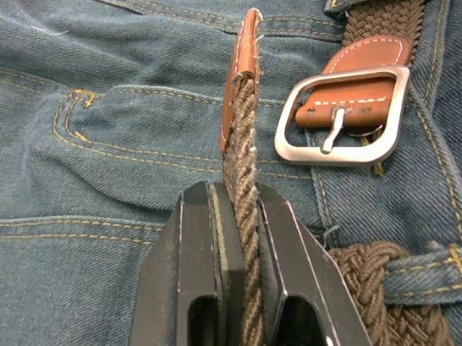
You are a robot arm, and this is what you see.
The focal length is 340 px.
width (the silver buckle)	1.4 in
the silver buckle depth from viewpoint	3.7 in
